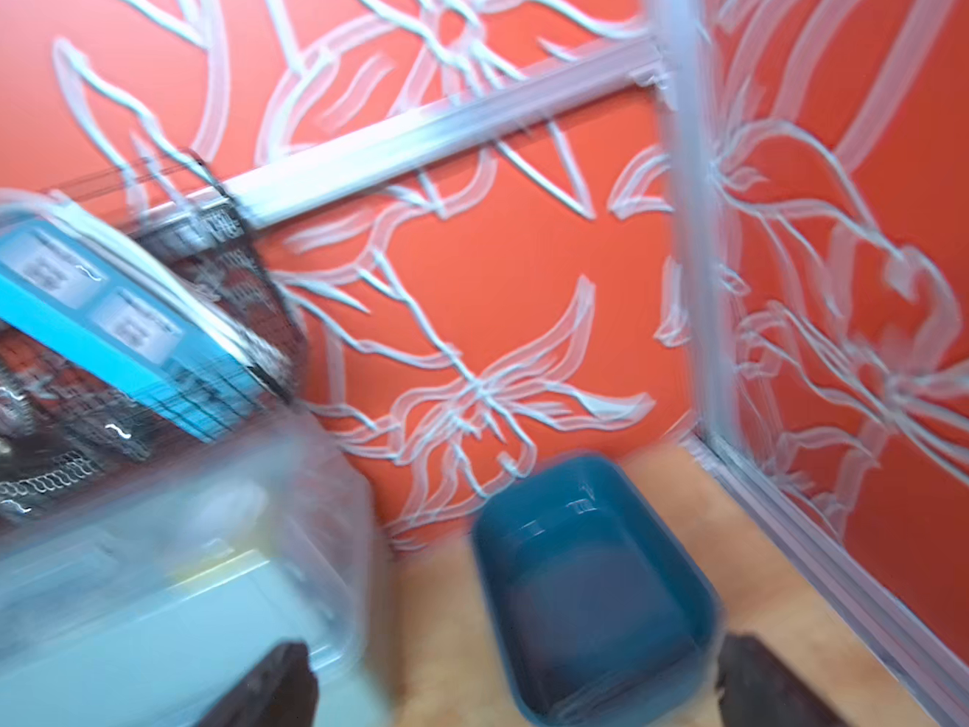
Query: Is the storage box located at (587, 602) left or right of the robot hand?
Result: right
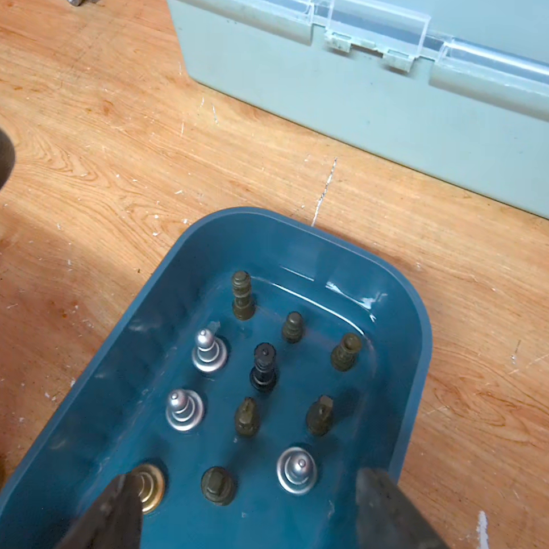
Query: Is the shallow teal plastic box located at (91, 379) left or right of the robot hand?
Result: left
